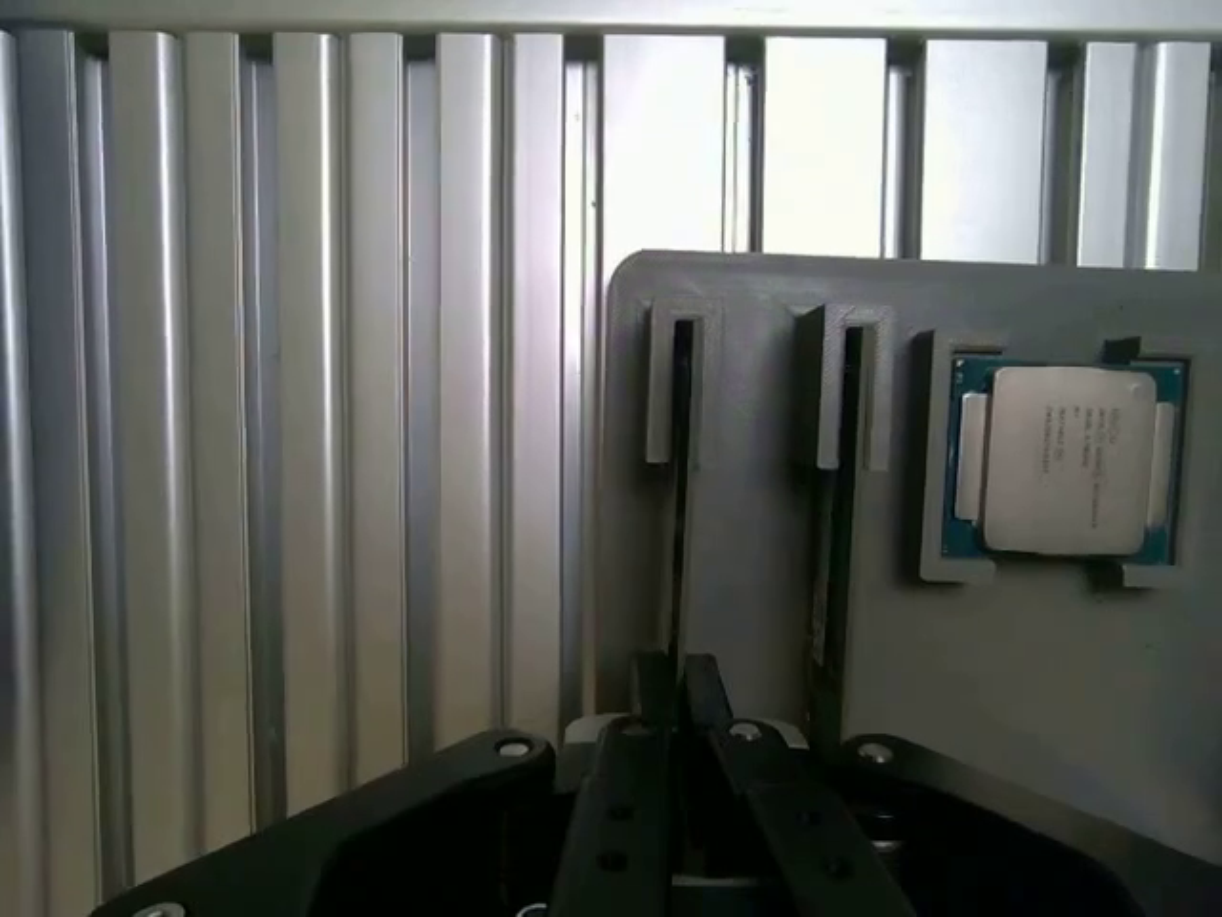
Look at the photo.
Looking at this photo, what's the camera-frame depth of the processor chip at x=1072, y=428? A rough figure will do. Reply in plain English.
Measured from the camera, the processor chip at x=1072, y=428 is 16 centimetres away.
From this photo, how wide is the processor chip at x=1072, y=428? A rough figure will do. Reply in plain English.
In reality, the processor chip at x=1072, y=428 is 4 centimetres wide.
